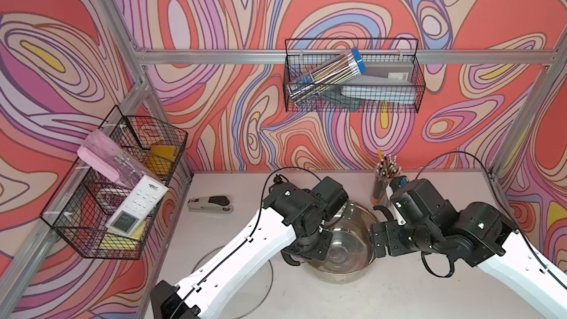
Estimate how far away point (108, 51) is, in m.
0.827
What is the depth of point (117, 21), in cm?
81.6
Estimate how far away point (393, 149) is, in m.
1.194
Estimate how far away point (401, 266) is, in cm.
98.3
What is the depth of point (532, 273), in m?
0.423
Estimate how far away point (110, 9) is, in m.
0.797
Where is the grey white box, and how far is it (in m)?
(382, 82), 0.893 m
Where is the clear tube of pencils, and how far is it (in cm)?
(350, 65), 78.8 cm
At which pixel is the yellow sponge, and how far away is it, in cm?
(160, 157), 79.0 cm
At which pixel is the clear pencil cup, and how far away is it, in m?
(388, 168), 1.006 m
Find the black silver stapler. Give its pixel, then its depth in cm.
(211, 204), 107.6 cm
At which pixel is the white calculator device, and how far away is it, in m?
(147, 195), 0.693 m
